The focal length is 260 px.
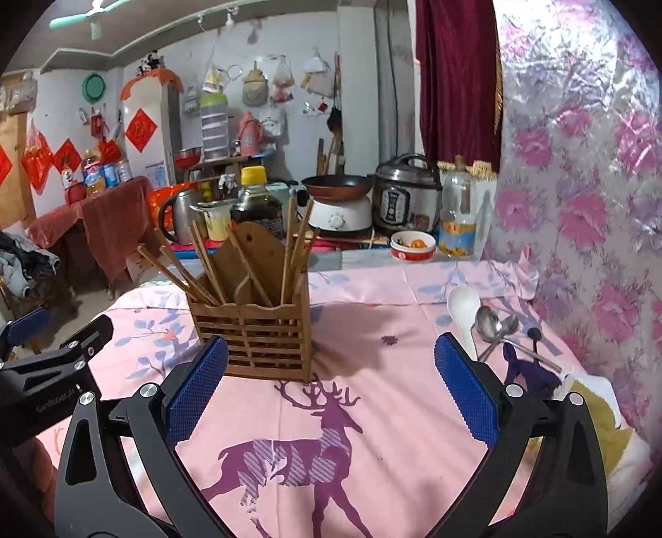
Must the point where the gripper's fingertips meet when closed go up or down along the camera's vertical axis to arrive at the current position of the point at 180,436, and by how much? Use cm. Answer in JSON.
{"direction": "down", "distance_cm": 1.9}

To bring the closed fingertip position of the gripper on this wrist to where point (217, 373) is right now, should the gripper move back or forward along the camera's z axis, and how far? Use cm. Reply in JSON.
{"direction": "back", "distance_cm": 3.4}

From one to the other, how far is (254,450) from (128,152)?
2.73 m

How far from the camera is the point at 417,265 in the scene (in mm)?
571

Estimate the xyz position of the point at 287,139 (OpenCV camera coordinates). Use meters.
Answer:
(-0.407, -1.144, 2.114)

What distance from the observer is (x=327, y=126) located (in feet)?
6.81

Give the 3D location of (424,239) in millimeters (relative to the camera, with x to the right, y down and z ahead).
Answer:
(253, -66, 661)

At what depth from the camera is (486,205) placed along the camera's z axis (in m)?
0.65

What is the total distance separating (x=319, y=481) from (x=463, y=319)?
1.118 feet

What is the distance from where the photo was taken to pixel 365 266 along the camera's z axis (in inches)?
26.36

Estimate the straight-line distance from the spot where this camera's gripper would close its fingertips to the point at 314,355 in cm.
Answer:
24.2

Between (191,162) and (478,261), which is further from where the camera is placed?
(191,162)

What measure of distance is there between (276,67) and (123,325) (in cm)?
235.4

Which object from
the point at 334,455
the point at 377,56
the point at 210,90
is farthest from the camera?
the point at 210,90

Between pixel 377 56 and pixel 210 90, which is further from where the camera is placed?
pixel 210 90

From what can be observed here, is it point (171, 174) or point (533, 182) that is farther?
point (171, 174)

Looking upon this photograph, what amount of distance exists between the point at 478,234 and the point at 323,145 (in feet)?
6.23

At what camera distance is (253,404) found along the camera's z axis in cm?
26.6

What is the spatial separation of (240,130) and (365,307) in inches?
75.01

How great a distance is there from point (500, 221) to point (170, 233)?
120.6 centimetres

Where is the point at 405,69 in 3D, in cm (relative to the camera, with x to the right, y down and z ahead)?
(64.6, -171.0, 169.3)

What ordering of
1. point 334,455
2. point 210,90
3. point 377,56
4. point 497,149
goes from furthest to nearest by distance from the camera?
point 210,90 > point 377,56 > point 497,149 > point 334,455

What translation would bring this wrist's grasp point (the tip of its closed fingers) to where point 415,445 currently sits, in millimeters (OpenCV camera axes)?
(84, 148, 72)

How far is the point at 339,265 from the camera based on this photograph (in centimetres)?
69.1

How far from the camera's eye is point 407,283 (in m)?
0.53

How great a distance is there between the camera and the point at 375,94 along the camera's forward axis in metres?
1.79

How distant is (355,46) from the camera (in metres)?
1.56
